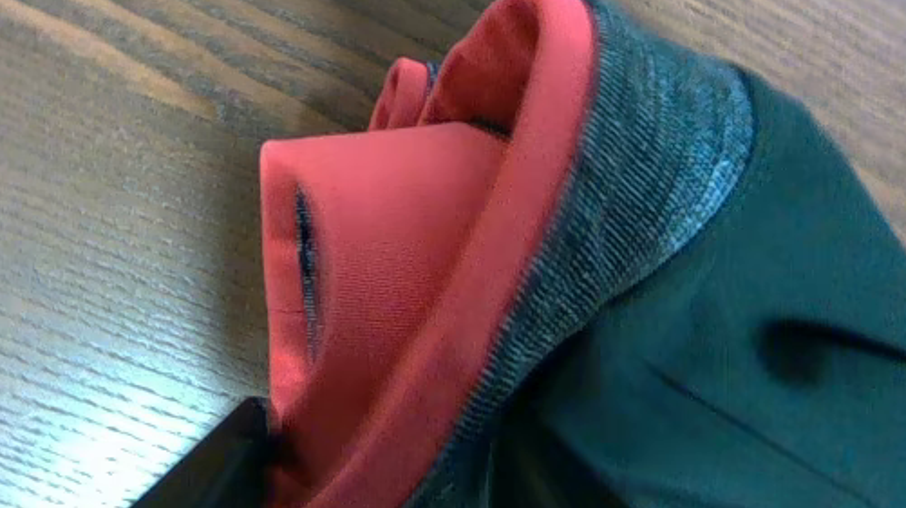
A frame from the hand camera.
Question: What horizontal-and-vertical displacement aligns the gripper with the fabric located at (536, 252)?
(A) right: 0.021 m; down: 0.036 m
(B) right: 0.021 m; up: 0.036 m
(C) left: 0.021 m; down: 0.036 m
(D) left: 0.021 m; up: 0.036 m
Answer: (B)

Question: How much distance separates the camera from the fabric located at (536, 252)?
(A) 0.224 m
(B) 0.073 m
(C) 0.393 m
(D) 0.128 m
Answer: (B)

